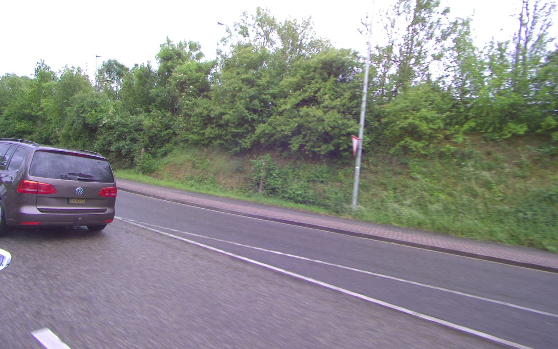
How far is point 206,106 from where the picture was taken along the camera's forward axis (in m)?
17.8

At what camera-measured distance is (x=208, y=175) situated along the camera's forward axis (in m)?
17.3

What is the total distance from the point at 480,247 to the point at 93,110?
2496 cm

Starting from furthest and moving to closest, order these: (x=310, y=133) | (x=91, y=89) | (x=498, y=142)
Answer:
(x=91, y=89), (x=310, y=133), (x=498, y=142)

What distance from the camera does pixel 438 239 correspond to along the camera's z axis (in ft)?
30.4

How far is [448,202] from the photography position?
1145cm

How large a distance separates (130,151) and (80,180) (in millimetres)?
17077

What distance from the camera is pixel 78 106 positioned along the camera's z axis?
21.3 m

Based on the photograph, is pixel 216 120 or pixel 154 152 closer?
pixel 216 120

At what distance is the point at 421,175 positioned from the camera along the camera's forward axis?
1238 centimetres

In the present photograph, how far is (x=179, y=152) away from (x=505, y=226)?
57.6 feet

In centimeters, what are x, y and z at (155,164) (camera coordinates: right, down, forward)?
(-877, -123, 2013)

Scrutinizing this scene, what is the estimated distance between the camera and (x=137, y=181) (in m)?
17.7

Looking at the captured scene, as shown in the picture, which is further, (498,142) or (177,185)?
(177,185)

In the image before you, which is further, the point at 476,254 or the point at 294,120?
the point at 294,120

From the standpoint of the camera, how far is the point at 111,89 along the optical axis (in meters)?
28.4

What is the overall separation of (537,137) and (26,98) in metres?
44.6

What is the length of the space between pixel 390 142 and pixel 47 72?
117 ft

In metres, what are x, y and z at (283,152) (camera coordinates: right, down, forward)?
(0.19, -1.61, 15.97)

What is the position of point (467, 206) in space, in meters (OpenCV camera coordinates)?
(7.25, 0.89, 11.12)

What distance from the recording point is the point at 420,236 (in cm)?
936

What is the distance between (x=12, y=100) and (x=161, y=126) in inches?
963

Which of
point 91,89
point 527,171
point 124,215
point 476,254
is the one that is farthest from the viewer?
point 91,89
